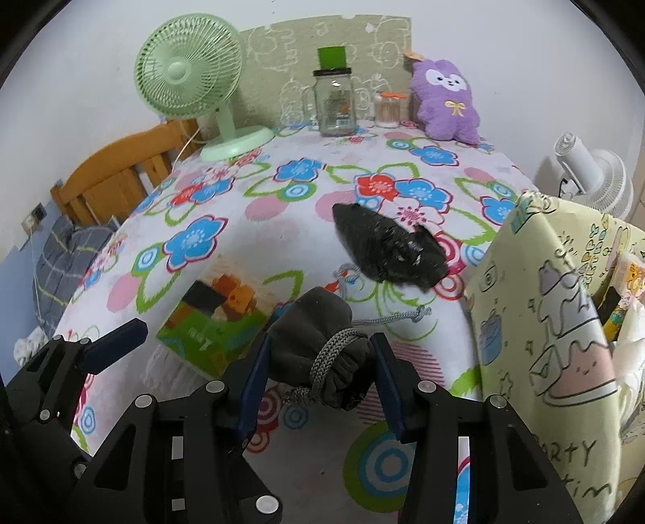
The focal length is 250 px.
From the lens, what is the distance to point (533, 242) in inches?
3.05

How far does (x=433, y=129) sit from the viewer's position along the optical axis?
0.38m

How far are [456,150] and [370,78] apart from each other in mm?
272

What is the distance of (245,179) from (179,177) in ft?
0.62

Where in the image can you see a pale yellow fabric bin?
(536, 322)

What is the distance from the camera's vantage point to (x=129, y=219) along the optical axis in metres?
0.34

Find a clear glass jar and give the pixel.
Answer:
[334, 105]

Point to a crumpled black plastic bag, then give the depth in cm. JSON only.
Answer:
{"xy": [386, 250], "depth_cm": 15.8}

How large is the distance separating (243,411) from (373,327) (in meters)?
0.11

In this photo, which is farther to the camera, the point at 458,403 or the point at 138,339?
the point at 138,339

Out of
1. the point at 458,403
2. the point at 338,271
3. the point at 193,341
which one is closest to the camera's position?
the point at 458,403

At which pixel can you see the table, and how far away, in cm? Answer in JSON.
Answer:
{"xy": [281, 225], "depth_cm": 25.0}

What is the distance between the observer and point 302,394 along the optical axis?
105 mm

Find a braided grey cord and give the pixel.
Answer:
[386, 319]

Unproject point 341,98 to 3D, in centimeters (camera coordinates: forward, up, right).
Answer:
(36.3, 32.1, 3.7)

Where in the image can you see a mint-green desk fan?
(193, 76)

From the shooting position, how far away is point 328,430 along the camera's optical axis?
0.403 ft

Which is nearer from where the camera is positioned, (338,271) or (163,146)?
(338,271)

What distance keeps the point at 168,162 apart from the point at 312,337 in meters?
0.77

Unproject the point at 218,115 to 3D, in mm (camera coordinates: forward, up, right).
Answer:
(409, 337, -213)

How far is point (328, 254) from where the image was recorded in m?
0.21

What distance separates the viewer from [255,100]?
48.5 centimetres

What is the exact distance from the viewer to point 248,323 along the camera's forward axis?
0.15 m
